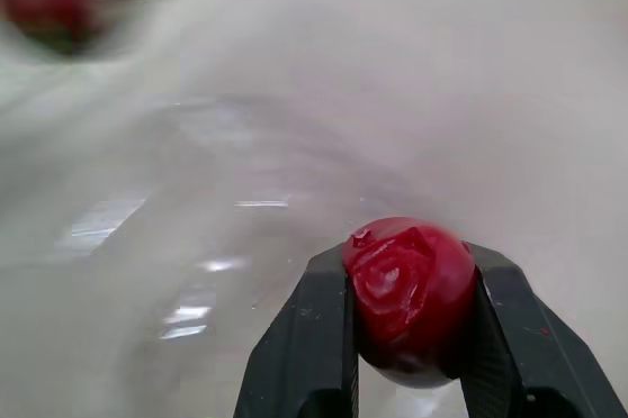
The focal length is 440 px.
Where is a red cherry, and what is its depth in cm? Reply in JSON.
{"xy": [411, 272], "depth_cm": 7.1}
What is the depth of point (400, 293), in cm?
7.0
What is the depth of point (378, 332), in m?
0.070
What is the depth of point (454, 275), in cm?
7.2
